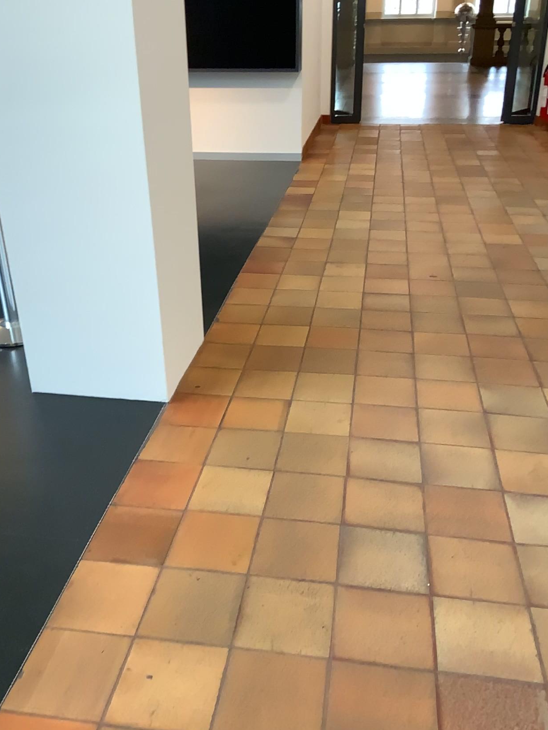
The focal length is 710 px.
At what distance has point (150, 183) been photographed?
2.66 meters

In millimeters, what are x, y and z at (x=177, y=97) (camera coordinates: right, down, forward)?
(-385, -1066, 2762)

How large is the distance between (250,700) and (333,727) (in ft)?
0.65

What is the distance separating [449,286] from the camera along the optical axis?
159 inches

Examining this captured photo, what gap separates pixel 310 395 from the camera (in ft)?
9.62

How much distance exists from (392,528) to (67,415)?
54.1 inches

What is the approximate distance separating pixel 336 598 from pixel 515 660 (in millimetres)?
466

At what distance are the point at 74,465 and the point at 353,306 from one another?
182 centimetres

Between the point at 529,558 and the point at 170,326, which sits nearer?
the point at 529,558

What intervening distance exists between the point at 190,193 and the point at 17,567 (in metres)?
1.68

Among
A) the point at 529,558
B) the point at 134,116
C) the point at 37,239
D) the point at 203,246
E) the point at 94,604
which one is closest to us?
the point at 94,604

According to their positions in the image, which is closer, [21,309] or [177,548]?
[177,548]

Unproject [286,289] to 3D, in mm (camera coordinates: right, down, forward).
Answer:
(72, -428, 3992)

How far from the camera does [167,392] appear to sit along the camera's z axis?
9.64 feet

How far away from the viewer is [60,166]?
8.09 ft

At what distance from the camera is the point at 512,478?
2.42 meters

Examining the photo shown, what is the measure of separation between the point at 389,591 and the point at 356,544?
7.9 inches

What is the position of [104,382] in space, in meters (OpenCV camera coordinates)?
(-0.69, 0.07, 2.87)

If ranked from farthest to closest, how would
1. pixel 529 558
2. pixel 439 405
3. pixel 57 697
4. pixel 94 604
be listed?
1. pixel 439 405
2. pixel 529 558
3. pixel 94 604
4. pixel 57 697

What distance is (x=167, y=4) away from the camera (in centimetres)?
256

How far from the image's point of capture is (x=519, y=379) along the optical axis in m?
3.04

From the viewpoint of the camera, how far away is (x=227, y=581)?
200 cm

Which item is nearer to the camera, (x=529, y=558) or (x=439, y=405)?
(x=529, y=558)
